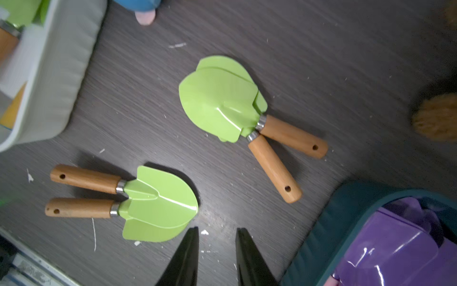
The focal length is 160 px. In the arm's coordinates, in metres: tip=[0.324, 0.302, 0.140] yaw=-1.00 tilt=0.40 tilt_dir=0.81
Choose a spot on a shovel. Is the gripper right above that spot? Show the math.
Shovel: pixel (159, 209)
Going straight down, the gripper lands at: (230, 177)
Gap right in the image ≈ -0.098 m
Gap up in the image ≈ -0.044 m
Image right, in the arm's axes = (cos(yaw), sin(yaw)) = (cos(-1.00), sin(-1.00)) = (0.540, -0.841)
Image up, in the arm's axes = (-sin(yaw), cos(yaw)) = (0.841, 0.540)
Move = gap right * image right + gap up * image up = -0.098 * (0.540, -0.841) + (-0.044) * (0.841, 0.540) = (-0.090, 0.059) m
Target = tip + move = (0.324, 0.302) + (-0.090, 0.059) = (0.234, 0.361) m
Distance to move = sqrt((-0.090)^2 + 0.059^2) = 0.108 m
Lined up (within 0.02 m)? 0.108 >= 0.02, so no
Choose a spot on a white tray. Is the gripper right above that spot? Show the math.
White tray: pixel (48, 61)
Going straight down, the gripper lands at: (230, 177)
Gap right in the image ≈ -0.182 m
Gap up in the image ≈ 0.122 m
Image right, in the arm's axes = (cos(yaw), sin(yaw)) = (cos(-1.00), sin(-1.00)) = (0.540, -0.841)
Image up, in the arm's axes = (-sin(yaw), cos(yaw)) = (0.841, 0.540)
Move = gap right * image right + gap up * image up = -0.182 * (0.540, -0.841) + 0.122 * (0.841, 0.540) = (0.004, 0.219) m
Target = tip + move = (0.324, 0.302) + (0.004, 0.219) = (0.328, 0.521) m
Distance to move = sqrt(0.004^2 + 0.219^2) = 0.219 m
Lined up (within 0.02 m)? 0.219 >= 0.02, so no
